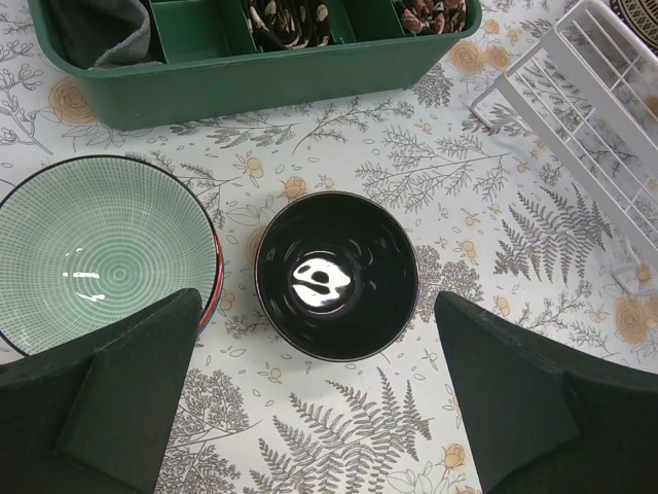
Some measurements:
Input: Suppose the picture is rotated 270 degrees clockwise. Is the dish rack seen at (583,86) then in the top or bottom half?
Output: Top
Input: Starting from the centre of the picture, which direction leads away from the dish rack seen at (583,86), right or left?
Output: Left
